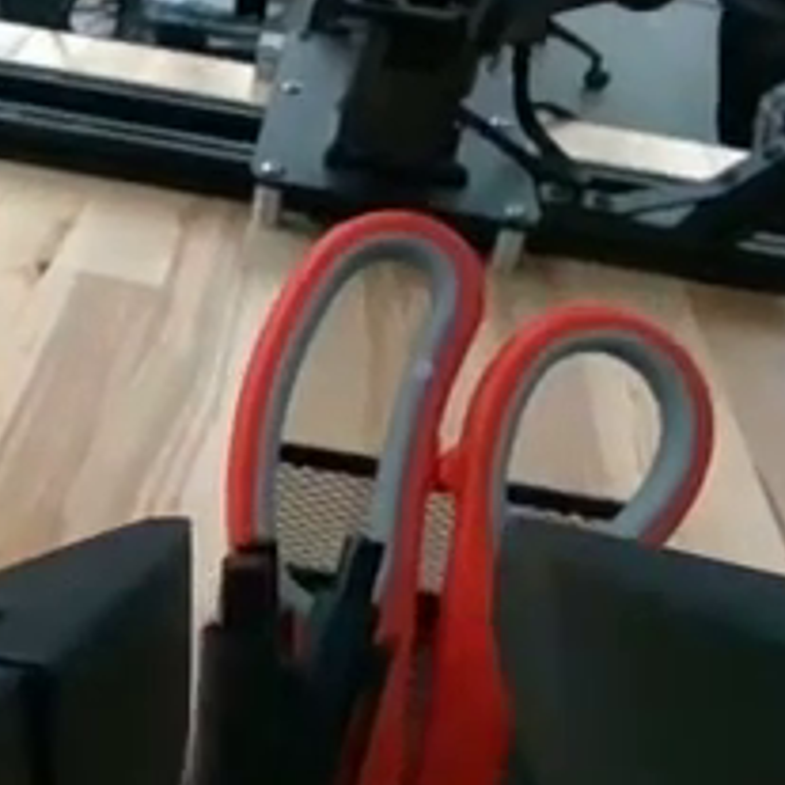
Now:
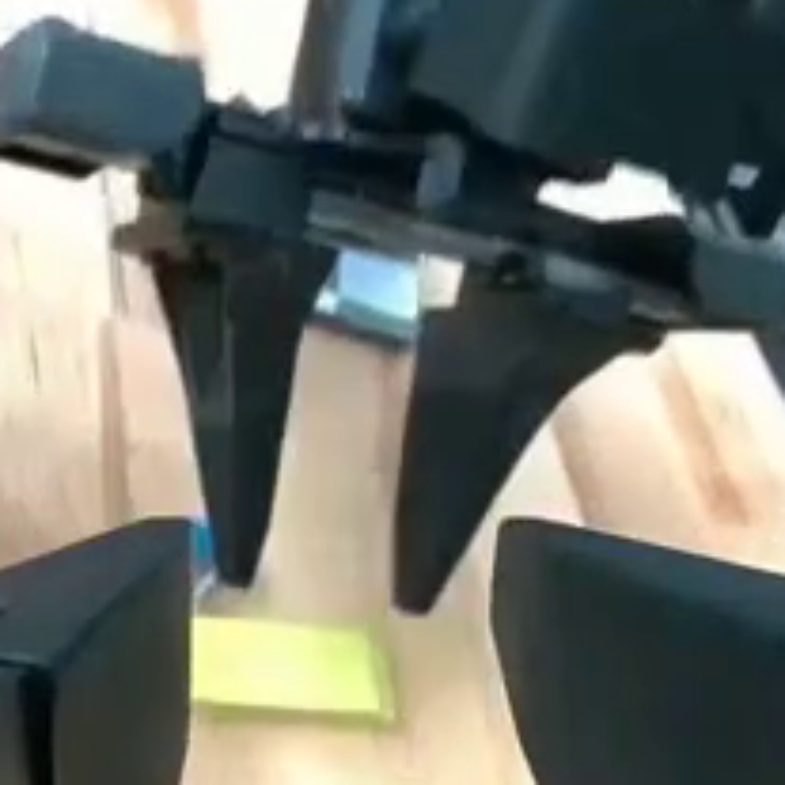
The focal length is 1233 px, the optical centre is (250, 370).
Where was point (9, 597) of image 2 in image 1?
on the gripper
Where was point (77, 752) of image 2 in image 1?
on the gripper
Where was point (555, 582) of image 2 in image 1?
on the gripper
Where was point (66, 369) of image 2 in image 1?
out of view
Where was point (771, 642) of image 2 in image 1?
on the gripper
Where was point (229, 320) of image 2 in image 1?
out of view
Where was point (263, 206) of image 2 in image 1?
out of view
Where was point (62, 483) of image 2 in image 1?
out of view
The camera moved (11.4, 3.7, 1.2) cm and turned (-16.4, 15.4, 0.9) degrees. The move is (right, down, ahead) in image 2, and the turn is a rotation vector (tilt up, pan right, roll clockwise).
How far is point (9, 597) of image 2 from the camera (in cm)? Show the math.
In image 1: it moves with the camera, so can't triangulate
Estimated depth ~ 7.8 cm
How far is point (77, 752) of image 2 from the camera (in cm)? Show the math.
In image 1: it moves with the camera, so can't triangulate
Estimated depth ~ 6.9 cm
